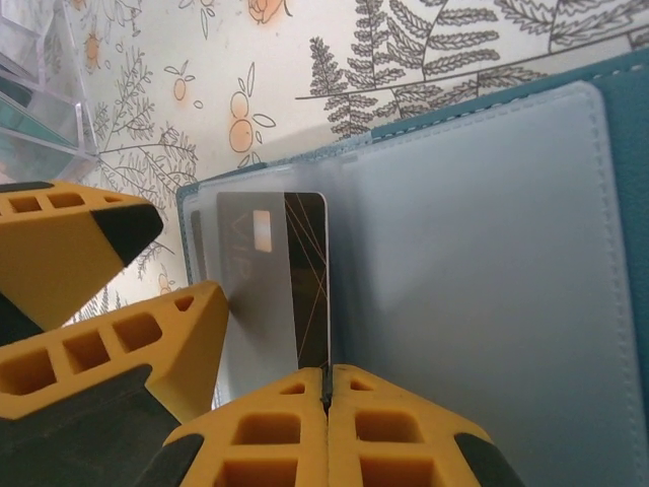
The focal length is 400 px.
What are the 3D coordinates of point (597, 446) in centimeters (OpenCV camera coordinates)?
(4.9, 3.7, 7.1)

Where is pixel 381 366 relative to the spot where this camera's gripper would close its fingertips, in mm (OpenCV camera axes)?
(13, -3, 7)

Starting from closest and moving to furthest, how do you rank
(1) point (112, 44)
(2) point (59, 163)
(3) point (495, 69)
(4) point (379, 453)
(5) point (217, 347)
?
(4) point (379, 453), (3) point (495, 69), (5) point (217, 347), (1) point (112, 44), (2) point (59, 163)

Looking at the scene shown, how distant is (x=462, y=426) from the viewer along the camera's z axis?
65 millimetres

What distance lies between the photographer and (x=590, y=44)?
6.8 cm

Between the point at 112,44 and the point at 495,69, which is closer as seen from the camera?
the point at 495,69

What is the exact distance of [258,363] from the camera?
4.77 inches

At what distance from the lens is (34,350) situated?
88mm

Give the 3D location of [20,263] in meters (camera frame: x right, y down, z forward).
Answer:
(-0.100, 0.007, 0.130)

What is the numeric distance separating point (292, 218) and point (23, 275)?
102 mm

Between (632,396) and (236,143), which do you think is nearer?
(632,396)

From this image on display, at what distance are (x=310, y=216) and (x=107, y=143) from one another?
0.168 metres

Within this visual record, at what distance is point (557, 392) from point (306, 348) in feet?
0.179

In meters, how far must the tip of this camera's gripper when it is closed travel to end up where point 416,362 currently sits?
0.021

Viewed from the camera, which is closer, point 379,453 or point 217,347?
point 379,453

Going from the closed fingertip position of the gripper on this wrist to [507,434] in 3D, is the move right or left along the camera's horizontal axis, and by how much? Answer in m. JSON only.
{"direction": "right", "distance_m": 0.037}

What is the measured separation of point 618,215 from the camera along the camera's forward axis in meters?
0.063

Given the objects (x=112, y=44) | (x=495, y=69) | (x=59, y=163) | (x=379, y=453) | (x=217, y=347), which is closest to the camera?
(x=379, y=453)

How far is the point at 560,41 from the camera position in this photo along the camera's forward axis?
71 millimetres

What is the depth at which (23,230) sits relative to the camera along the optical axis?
12.6cm

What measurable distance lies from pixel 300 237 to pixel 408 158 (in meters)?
0.030

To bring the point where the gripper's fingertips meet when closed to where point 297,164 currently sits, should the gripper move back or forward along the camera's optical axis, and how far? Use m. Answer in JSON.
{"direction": "forward", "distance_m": 0.021}

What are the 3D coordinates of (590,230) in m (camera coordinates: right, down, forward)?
(0.044, -0.002, 0.066)

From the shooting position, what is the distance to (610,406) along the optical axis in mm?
68

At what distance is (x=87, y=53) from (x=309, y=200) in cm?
19.3

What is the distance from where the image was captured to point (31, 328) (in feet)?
0.472

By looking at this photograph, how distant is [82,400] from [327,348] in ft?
0.172
